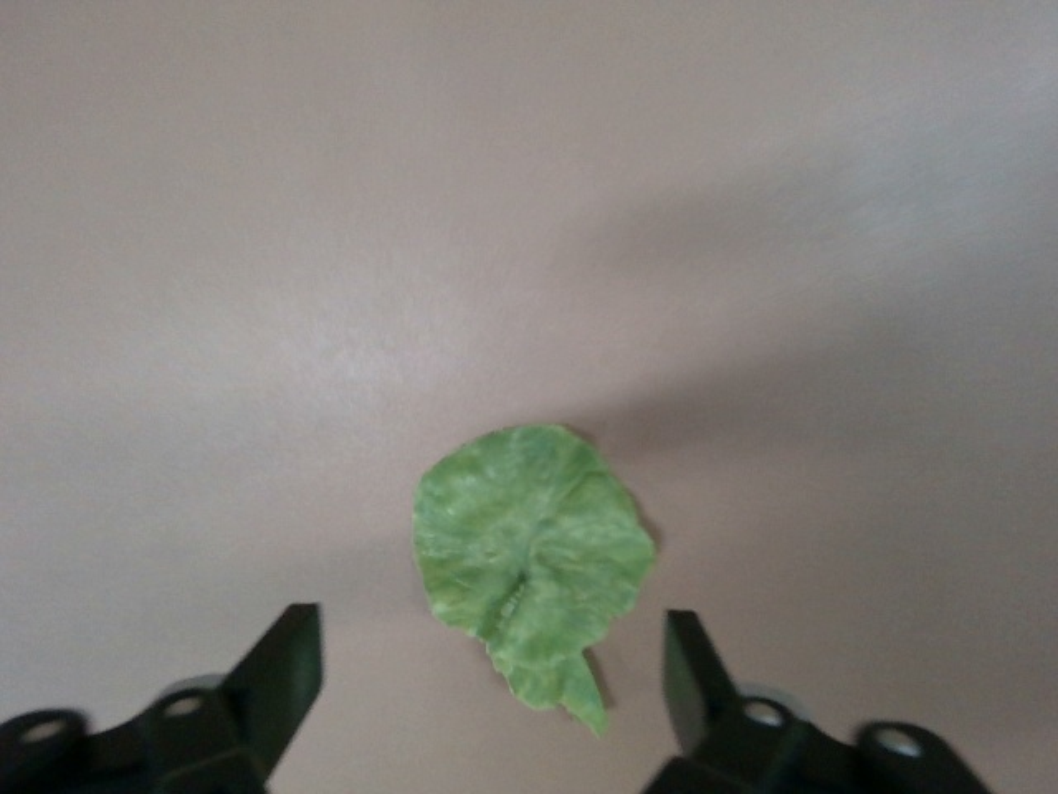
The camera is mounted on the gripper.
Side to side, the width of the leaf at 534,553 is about 0.108 m.
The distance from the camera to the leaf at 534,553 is 0.296 m.
